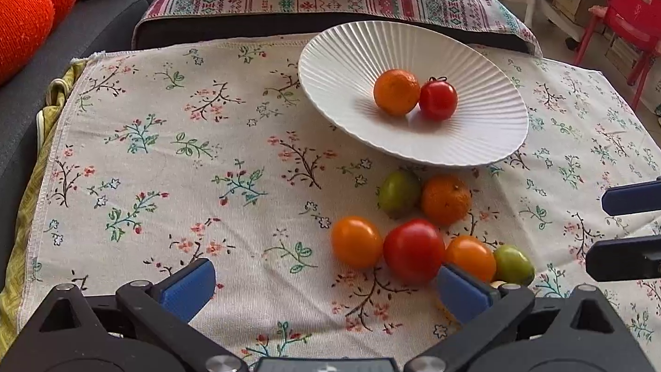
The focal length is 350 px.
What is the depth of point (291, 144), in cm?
27.9
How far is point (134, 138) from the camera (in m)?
0.270
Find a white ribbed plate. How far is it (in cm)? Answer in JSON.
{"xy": [340, 65], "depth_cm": 31.4}
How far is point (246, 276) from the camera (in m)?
0.211
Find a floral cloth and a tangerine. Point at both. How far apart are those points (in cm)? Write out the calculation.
Floral cloth: at (185, 153), depth ~ 26.8 cm
Tangerine: at (397, 88), depth ~ 28.3 cm
Offset in the image plane ~ 18.4 cm
Depth offset = 28.3 - 26.8 = 1.5 cm
Total distance = sqrt(offset in the image plane**2 + depth offset**2) = sqrt(18.4**2 + 1.5**2) = 18.5 cm
